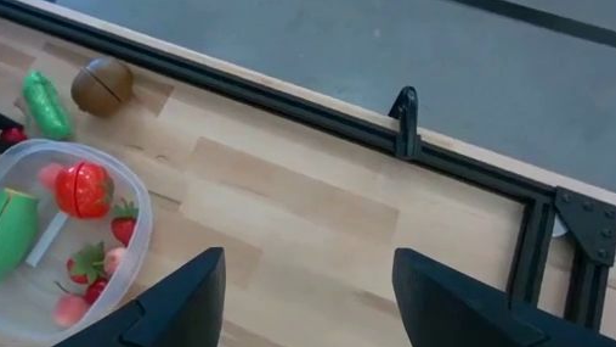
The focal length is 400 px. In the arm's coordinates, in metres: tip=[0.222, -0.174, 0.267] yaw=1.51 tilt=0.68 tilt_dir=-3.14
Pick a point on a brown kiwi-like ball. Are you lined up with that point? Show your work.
Brown kiwi-like ball: at (102, 88)
Spot straight below the gripper: (311, 311)
Offset right in the picture: about -0.206 m
Offset up in the picture: about 0.215 m
Picture right, in the arm's axes = (cos(yaw), sin(yaw)) = (cos(1.51), sin(1.51)) = (0.061, 0.998)
Picture up, in the arm's axes = (-sin(yaw), cos(yaw)) = (-0.998, 0.061)
Move = offset right * picture right + offset up * picture up = -0.206 * (0.061, 0.998) + 0.215 * (-0.998, 0.061) = (-0.227, -0.192) m
New position = tip + move = (0.222, -0.174) + (-0.227, -0.192) = (-0.005, -0.366) m
Length of the move = sqrt((-0.227)^2 + (-0.192)^2) = 0.297 m
Lined up (within 0.02 m)? 0.297 >= 0.02, so no
